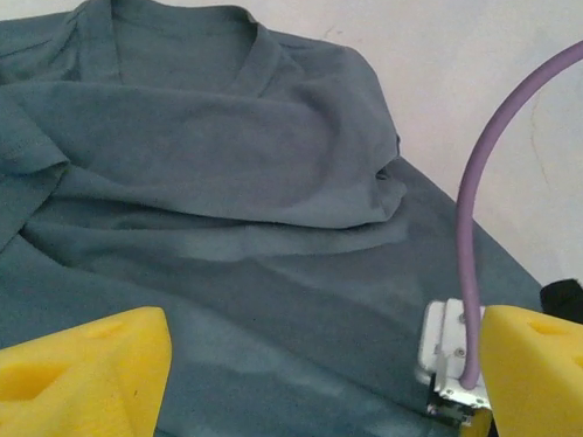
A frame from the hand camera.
- Suppose the image is cut in two down the middle and only the left piece is saved. Is the collar at pixel (x=182, y=33) in the saved piece?
- yes
- Suppose the photo fades out column by column, beginning on the right. Is the collar at pixel (x=182, y=33) gone before the middle of the picture?
- no
